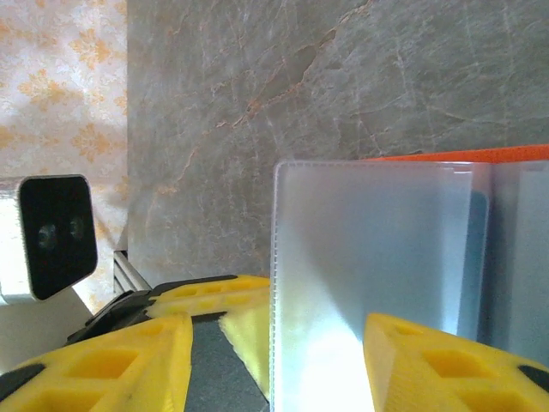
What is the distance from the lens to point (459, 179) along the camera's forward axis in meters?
0.092

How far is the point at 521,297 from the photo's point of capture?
8.6 cm

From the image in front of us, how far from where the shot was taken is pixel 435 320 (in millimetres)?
96

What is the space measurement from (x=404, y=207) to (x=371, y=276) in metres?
0.022

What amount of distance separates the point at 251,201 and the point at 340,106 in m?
0.086

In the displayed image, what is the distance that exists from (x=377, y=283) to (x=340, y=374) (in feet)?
0.098

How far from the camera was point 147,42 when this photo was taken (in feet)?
1.232

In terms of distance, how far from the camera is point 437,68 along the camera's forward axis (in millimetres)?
110

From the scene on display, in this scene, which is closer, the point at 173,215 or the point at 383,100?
the point at 383,100

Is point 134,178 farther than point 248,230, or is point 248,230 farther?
point 134,178

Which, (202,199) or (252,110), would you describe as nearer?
(252,110)

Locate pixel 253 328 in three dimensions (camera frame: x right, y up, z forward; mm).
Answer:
(-8, -43, 116)

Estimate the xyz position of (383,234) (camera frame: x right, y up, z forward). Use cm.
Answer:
(2.9, -0.9, 9.3)

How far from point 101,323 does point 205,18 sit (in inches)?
8.74

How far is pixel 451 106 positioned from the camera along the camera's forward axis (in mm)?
107

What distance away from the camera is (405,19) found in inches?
4.68

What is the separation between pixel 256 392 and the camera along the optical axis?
0.375 ft

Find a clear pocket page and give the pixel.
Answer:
[377,257]
